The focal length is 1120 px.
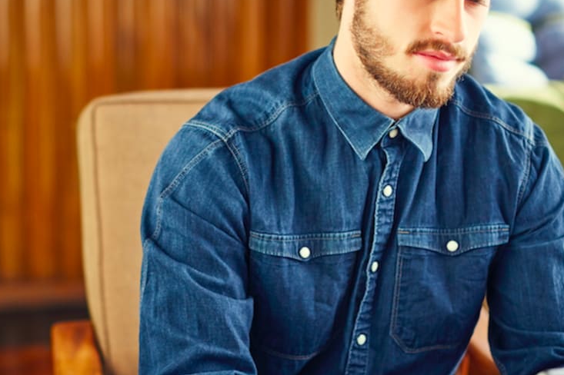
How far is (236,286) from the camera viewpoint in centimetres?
132

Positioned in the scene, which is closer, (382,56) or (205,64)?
(382,56)

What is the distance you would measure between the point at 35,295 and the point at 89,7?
1.05m

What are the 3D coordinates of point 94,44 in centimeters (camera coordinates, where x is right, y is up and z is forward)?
(-66, 51, 395)

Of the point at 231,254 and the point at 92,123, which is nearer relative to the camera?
the point at 231,254

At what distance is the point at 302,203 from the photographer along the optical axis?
55.1 inches

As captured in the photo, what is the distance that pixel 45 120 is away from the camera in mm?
3944

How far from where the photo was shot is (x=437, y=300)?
144 cm

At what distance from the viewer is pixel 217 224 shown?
1.33 metres

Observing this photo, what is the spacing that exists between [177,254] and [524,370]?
46cm

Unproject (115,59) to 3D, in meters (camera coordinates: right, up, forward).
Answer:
(-0.59, 0.46, 3.98)

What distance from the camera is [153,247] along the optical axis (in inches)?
51.5

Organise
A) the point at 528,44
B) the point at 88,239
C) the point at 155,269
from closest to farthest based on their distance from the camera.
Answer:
1. the point at 155,269
2. the point at 88,239
3. the point at 528,44

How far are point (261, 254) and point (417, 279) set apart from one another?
21cm

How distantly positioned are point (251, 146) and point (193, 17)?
107 inches

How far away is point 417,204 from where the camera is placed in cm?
143

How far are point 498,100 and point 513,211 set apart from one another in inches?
6.5

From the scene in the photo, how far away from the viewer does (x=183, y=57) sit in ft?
13.3

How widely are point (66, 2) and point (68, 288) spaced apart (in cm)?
102

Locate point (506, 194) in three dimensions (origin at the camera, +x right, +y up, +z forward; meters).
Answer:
(0.29, -0.01, 1.44)

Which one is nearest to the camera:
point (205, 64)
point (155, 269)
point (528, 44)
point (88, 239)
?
point (155, 269)

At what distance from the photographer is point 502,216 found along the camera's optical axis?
4.74 feet
